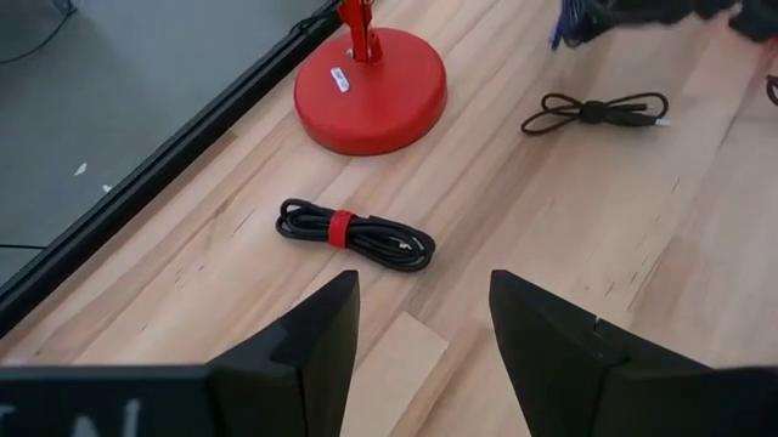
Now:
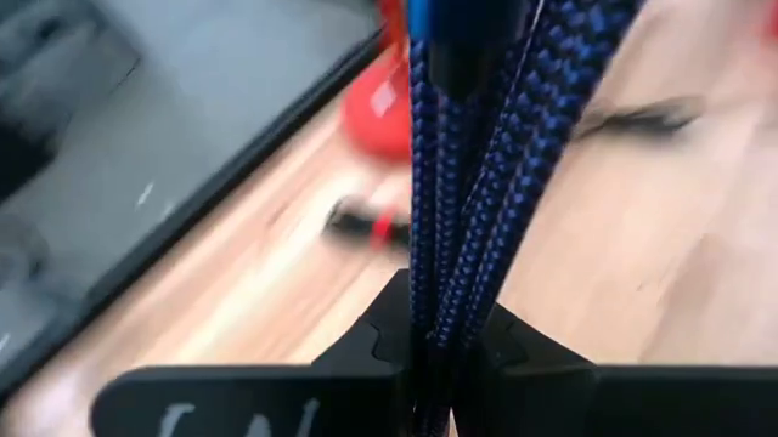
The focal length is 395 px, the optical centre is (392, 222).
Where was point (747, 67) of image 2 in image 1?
[717, 57]
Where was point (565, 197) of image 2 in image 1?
[536, 192]
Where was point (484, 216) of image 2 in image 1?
moved
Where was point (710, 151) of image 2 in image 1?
[681, 145]
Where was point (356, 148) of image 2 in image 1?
[310, 138]
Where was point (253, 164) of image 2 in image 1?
[195, 149]
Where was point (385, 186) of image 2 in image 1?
[343, 178]
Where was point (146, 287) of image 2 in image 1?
[68, 292]
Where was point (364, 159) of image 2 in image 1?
[320, 146]
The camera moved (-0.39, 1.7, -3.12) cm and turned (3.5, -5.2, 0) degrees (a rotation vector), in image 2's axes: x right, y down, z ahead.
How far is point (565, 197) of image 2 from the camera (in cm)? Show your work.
Same point in image 1: (536, 192)
Lens distortion: small
Without the rotation = (536, 192) rotated by (-3.5, 5.2, 0) degrees = (578, 216)
Disparity in y = 216 - 197 = 19 px
Pixels from centre = 216 - 222 = -6 px
Depth = (focal length · move down - pixels from centre · move ahead) / disparity = (395 · 1.7 - (-6) · (-3.12)) / 19 = (671.5 - 18.72) / 19 = 652.78 / 19 = 34.4 cm
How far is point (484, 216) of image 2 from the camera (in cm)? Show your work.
Same point in image 1: it moved, so can't triangulate
Depth by eye ≈ 5.5 cm
